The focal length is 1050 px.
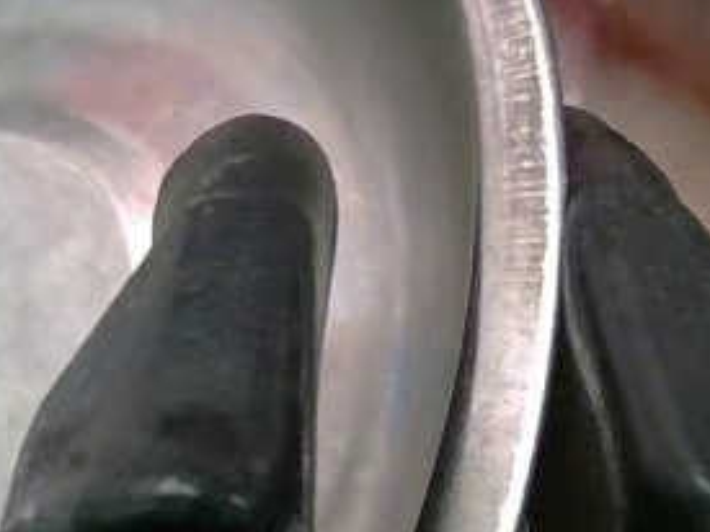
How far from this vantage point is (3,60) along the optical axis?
166 mm

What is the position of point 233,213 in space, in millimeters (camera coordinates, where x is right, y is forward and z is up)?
(-9, 75, 4)

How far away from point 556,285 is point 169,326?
2.5cm

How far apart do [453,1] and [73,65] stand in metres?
0.087

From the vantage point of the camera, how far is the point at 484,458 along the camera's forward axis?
64mm

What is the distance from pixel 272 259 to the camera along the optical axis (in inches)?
2.77

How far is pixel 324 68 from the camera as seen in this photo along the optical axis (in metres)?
0.132

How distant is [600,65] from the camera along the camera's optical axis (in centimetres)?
13.3

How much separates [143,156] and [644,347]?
102 mm

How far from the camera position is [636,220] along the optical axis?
0.235ft

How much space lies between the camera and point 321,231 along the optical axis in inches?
3.12

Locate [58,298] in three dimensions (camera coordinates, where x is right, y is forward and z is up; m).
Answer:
(-0.040, 0.141, -0.004)

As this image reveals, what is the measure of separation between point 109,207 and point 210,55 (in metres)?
0.026

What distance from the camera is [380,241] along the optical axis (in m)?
0.116

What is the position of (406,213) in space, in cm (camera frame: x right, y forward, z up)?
(0.6, 11.4, 0.6)

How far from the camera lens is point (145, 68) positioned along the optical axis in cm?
15.4

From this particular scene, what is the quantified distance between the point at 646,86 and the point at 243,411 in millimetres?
87
